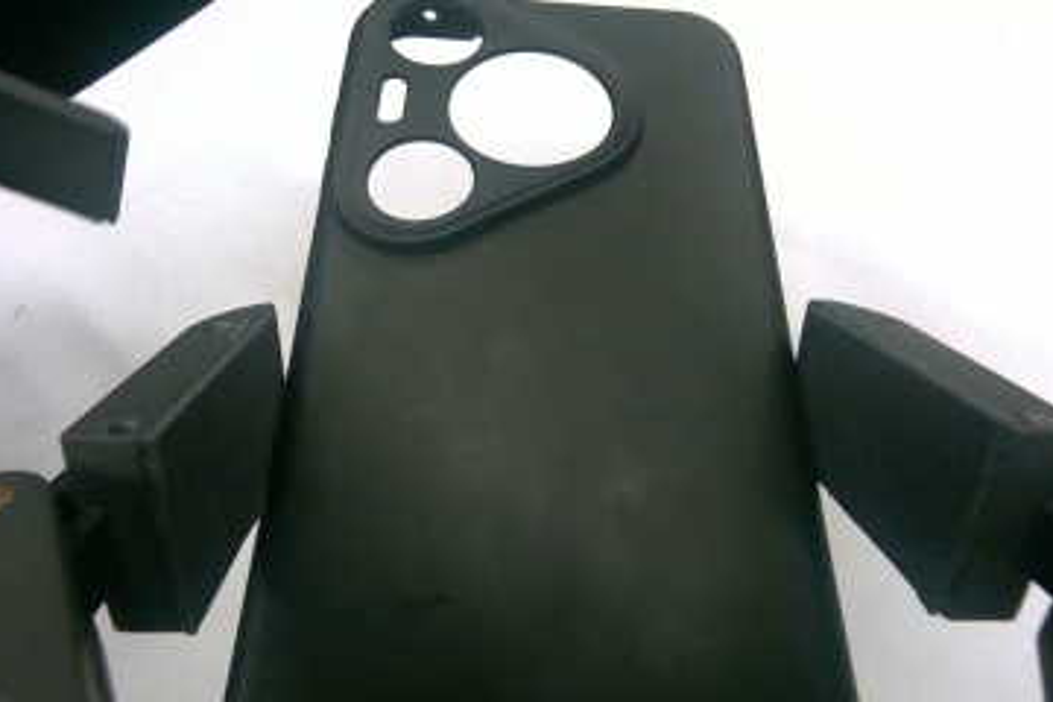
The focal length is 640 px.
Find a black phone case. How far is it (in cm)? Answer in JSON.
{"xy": [542, 536], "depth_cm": 7.7}
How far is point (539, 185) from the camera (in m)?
0.096
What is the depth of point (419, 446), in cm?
8.2
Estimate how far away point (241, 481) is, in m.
0.078
